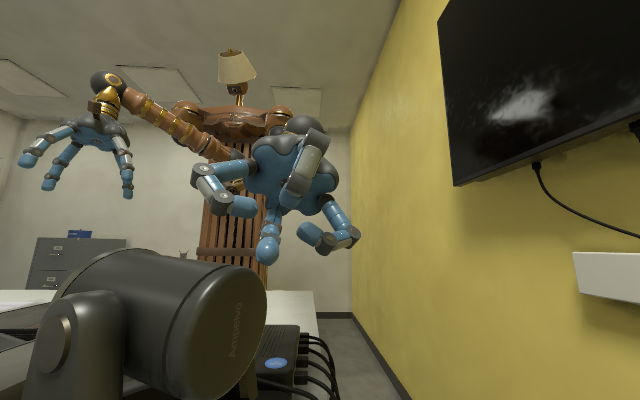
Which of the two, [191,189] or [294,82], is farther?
[191,189]

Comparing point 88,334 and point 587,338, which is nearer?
point 88,334

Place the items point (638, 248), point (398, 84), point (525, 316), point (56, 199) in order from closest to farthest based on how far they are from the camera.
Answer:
point (638, 248) < point (525, 316) < point (398, 84) < point (56, 199)

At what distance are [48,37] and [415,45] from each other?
9.996 feet

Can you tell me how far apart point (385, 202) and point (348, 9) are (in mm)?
1498

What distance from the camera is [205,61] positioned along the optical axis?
7.427 ft

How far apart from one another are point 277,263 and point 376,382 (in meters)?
1.879

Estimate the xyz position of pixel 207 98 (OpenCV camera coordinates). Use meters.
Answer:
(-1.376, -1.241, 2.840)

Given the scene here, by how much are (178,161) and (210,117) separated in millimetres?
2626

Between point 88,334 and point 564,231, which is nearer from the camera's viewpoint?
point 88,334

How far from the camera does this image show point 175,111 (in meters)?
1.137

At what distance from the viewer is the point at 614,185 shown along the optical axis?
48.8 centimetres

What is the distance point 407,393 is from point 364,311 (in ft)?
3.565

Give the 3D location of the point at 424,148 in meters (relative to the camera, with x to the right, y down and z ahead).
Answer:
(0.581, -0.286, 1.291)

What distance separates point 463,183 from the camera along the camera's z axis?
79.1 cm

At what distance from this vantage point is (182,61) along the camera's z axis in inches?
89.29

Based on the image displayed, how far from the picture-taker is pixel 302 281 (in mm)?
3173

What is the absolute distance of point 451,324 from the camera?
101.6cm

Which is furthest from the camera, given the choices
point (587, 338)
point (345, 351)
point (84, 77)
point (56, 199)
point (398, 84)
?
point (56, 199)

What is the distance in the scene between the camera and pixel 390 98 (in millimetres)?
1855

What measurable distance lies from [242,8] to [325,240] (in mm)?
2192

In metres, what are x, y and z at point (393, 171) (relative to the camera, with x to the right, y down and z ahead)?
(0.554, -0.215, 1.751)

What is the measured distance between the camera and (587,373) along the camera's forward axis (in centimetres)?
52.6
